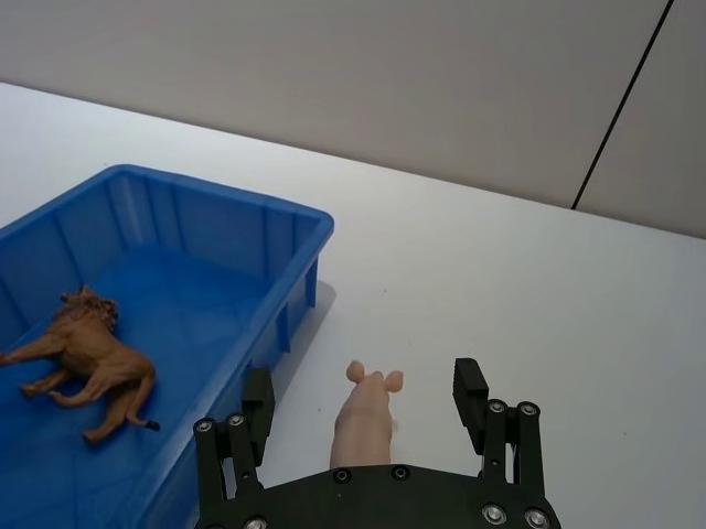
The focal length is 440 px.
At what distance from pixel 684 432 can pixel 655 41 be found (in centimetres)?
32.9

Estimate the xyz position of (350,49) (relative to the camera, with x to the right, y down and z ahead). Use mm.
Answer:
(-1, -233, 467)

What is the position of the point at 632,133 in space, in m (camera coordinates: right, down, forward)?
(0.281, -0.131, 0.431)

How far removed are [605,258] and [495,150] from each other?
16.2cm

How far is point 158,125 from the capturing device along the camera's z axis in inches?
21.88

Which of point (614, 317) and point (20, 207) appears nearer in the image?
point (614, 317)

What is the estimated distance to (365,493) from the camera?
0.354 ft

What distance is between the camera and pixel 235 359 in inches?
8.06

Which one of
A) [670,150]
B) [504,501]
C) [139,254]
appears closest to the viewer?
[504,501]

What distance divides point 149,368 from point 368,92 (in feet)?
1.224

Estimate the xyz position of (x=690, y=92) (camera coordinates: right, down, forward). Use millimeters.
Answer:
(311, -159, 397)

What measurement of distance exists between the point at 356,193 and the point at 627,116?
27.8 centimetres

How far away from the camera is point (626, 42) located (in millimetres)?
390

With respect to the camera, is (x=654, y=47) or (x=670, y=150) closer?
(x=654, y=47)

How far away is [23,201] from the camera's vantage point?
1.341 feet

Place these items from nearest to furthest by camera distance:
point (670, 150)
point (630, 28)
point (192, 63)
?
1. point (630, 28)
2. point (670, 150)
3. point (192, 63)

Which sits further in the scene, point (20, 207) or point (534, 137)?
point (534, 137)

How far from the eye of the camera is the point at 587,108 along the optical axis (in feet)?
1.411

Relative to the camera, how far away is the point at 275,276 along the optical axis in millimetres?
344

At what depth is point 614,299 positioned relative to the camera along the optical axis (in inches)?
14.88

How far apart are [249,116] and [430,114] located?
0.229 meters

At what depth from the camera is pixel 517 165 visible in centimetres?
48.6

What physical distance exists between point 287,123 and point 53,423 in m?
0.410
